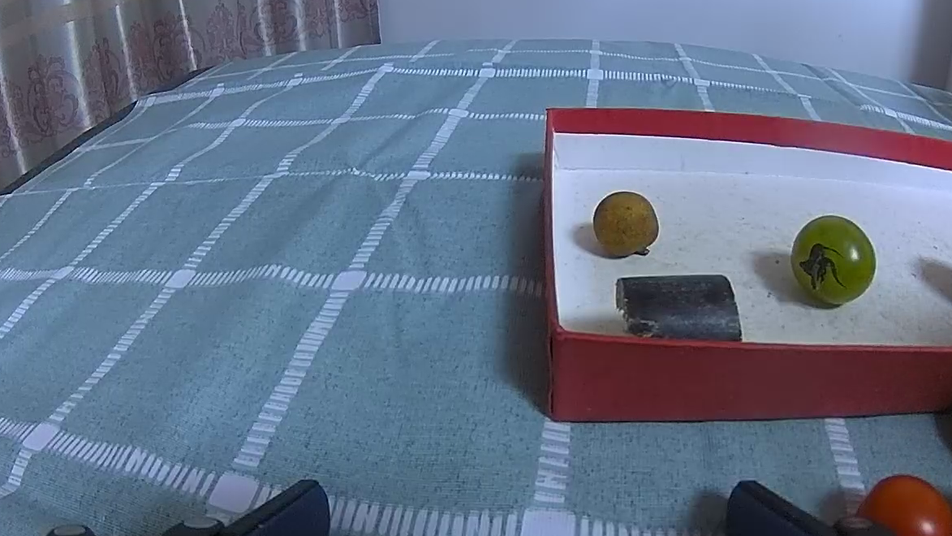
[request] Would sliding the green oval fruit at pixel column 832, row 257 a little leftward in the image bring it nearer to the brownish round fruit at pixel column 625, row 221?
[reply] Yes
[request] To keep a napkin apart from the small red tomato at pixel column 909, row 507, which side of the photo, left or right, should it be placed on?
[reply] Left
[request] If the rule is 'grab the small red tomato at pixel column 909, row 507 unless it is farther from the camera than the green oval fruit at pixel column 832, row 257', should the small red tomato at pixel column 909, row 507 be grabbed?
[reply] Yes
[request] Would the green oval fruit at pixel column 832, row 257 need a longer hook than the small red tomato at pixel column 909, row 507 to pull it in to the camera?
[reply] Yes
